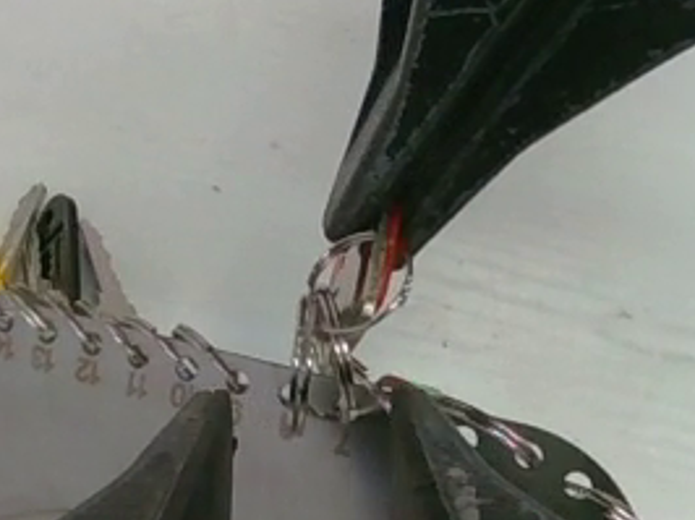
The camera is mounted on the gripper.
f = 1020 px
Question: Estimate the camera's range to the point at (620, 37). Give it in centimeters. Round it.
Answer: 11 centimeters

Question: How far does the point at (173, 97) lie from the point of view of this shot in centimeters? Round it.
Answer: 28 centimeters

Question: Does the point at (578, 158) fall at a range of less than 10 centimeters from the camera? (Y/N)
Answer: N

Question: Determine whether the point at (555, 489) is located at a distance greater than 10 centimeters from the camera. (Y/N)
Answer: Y

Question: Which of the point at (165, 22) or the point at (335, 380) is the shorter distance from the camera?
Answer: the point at (335, 380)

